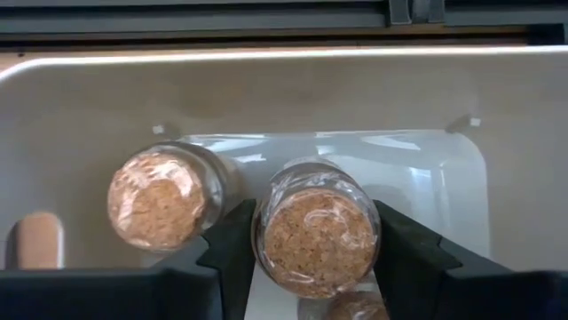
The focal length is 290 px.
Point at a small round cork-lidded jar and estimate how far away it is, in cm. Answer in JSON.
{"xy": [316, 223], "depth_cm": 8.1}
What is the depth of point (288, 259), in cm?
8.0
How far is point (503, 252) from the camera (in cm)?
13.7
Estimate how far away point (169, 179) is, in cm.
8.6
